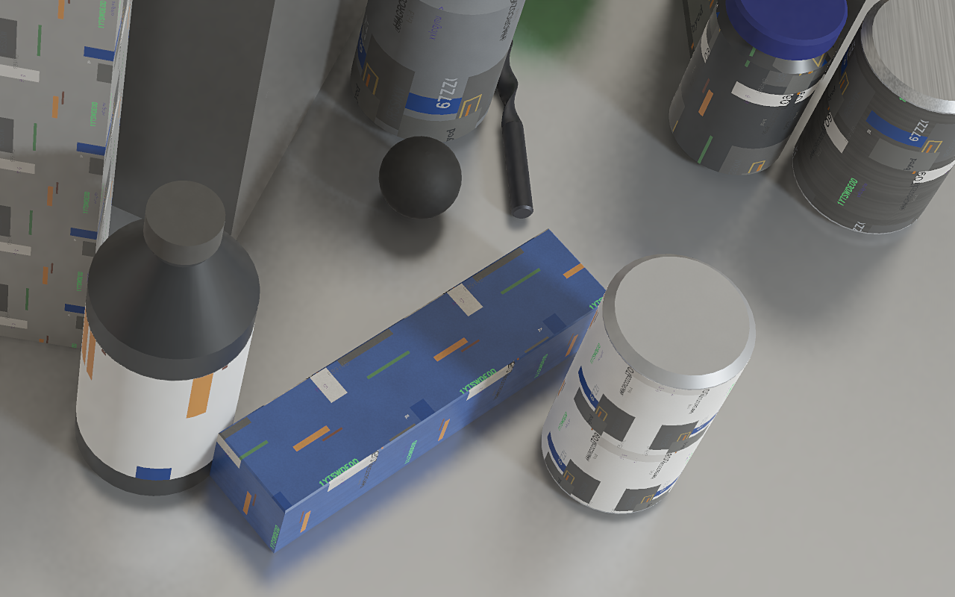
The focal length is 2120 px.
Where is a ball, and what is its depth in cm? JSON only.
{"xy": [420, 177], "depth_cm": 99.9}
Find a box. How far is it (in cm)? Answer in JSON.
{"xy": [405, 390], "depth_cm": 93.0}
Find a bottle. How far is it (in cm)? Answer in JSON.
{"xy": [164, 343], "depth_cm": 82.3}
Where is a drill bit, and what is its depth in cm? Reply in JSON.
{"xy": [514, 145], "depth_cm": 105.2}
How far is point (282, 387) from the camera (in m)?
0.965
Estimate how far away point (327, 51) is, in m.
1.031
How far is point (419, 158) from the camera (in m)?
1.000
